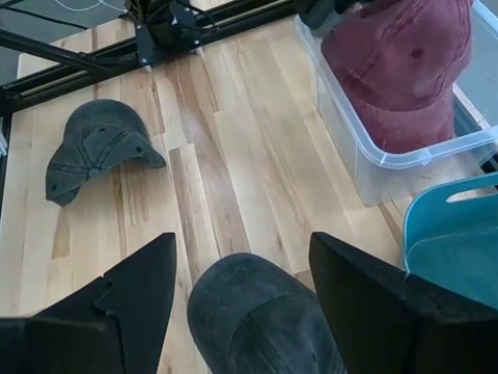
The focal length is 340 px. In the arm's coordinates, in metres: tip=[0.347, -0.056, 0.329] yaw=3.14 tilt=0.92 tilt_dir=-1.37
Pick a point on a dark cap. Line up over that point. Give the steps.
Dark cap: pixel (265, 308)
Going straight down, the gripper lands at: (295, 337)
Offset right in the picture ≈ -0.031 m
Offset up in the picture ≈ 0.034 m
Picture right, in the arm's axes = (cos(yaw), sin(yaw)) = (cos(3.14), sin(3.14)) = (-1.000, 0.002)
Picture up, in the arm's axes = (-sin(yaw), cos(yaw)) = (-0.002, -1.000)
Move = offset right · picture right + offset up · picture up = -0.031 · (-1.000, 0.002) + 0.034 · (-0.002, -1.000) = (0.031, -0.034) m
New position = tip + move = (0.347, -0.056) + (0.031, -0.034) = (0.378, -0.090) m
Length of the move = √(0.031² + (-0.034)²) = 0.046 m
Lined up before the move (within 0.02 m)? 0.046 ≥ 0.02, so no
